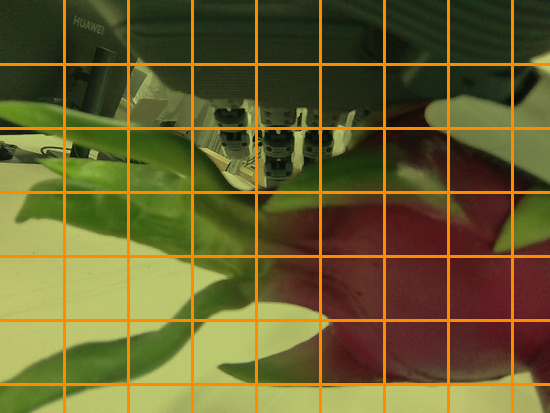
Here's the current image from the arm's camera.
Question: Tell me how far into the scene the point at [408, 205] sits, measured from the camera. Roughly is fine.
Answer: Around 10 cm.

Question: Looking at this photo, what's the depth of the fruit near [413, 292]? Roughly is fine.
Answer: 11 cm.

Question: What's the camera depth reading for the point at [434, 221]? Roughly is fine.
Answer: I'd estimate 10 cm.

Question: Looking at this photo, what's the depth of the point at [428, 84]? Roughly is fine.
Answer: It's roughly 8 cm from the lens.

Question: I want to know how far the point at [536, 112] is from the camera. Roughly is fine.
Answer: I'd estimate 8 cm.

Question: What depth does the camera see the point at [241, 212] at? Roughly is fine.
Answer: It's about 12 cm away.

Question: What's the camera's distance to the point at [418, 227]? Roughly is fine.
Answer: 10 cm, roughly.

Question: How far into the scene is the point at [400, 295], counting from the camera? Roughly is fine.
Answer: The point at [400, 295] sits about 11 cm away.

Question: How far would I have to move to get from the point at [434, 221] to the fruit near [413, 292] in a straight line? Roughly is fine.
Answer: Just about 2 cm.

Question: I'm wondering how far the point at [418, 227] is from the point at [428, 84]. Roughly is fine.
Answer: Just about 4 cm.

